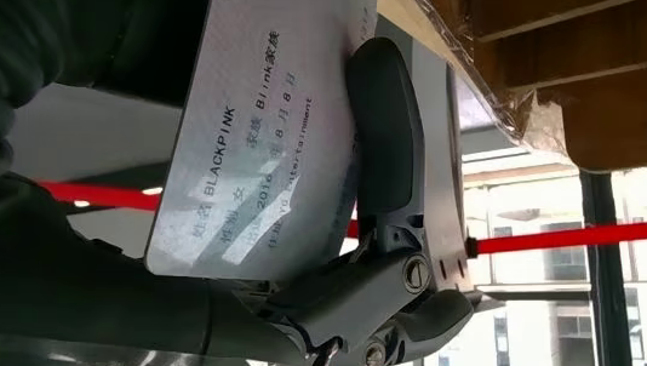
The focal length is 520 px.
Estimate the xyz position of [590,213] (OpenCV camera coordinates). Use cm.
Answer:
(174.6, 20.2, 324.6)

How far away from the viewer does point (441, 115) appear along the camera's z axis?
4.748 feet

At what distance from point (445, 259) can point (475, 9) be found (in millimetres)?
1199

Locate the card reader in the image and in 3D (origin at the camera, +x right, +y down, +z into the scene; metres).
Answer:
(446, 136), at (0.352, -0.133, 1.458)

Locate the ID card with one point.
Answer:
(256,83)

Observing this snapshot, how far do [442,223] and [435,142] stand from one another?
8.93 inches

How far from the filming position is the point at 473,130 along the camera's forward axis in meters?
3.463

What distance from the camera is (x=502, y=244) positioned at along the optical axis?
5.057 feet

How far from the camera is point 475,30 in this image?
5.38 inches

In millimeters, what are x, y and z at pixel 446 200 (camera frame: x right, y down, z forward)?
(331, 47, 1374)

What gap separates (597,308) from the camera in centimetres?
306.1

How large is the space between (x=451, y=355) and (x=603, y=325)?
1.188 meters

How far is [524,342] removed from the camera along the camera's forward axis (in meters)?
3.545

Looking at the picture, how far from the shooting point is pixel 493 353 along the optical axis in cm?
366.6

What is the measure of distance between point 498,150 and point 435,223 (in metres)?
2.330

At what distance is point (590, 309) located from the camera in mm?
3250
